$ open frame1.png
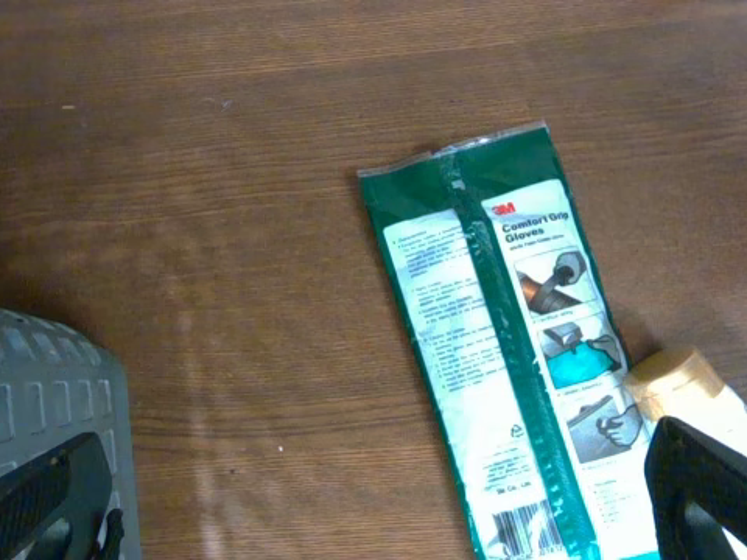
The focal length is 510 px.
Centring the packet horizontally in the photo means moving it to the left.
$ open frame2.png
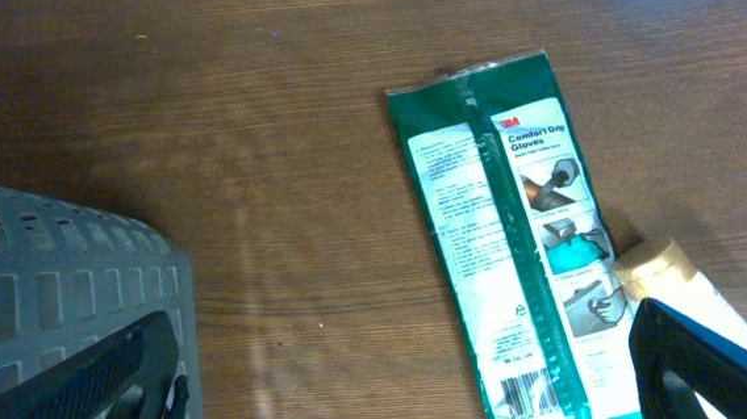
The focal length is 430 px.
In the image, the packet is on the right.
